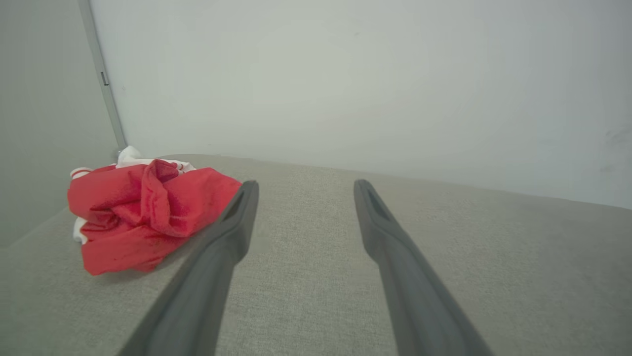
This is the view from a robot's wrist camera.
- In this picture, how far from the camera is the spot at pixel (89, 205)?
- Estimated at 22.0 cm.
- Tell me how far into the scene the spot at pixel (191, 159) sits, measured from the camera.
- Looks like 49.2 cm.
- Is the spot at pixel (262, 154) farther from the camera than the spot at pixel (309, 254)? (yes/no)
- yes
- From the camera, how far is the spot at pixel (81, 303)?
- About 20.7 cm from the camera.
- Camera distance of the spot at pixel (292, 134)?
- That's 67.5 cm.
